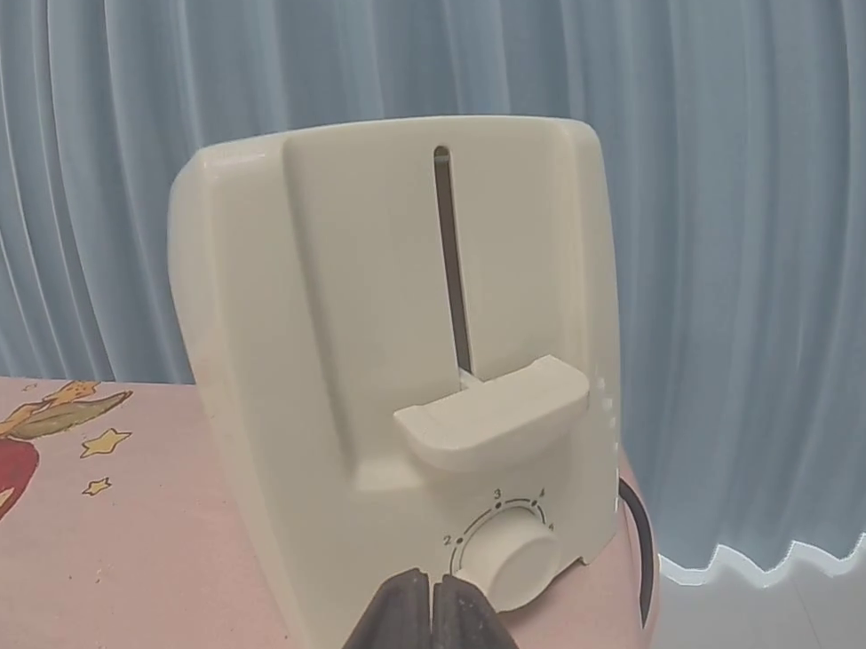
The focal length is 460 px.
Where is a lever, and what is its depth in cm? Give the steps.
Location: (490, 415)
Opposite edges: (482, 381), (520, 463)
Span in the image = √((520 − 482)² + (463 − 381)²) = 90 px
Real span ≈ 2.2 cm
Distance = focal length × real span / span in the image = 460 × 2.2 / 90 = 11.2 cm
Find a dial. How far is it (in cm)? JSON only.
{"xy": [511, 557], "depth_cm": 12.0}
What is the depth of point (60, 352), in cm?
110.7
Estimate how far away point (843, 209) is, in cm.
61.2
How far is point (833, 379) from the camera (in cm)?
70.7
